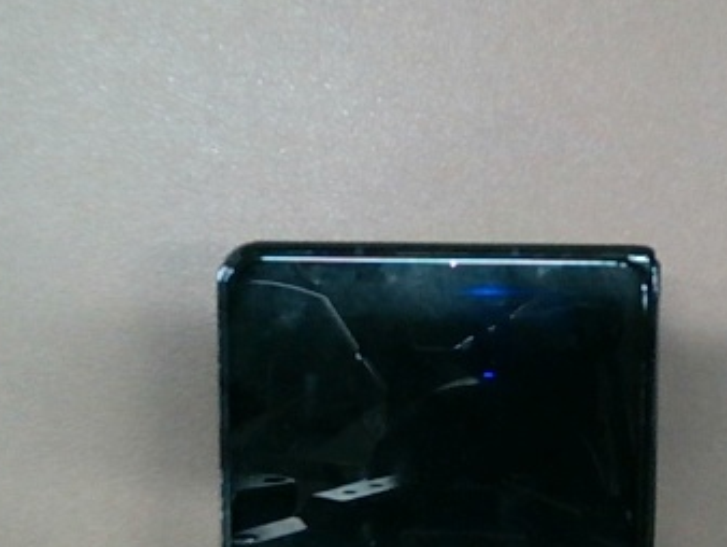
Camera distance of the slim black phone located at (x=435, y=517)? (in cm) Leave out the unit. 12.8
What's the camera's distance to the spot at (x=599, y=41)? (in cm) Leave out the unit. 15.0
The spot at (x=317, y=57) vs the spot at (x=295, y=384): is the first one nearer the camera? no
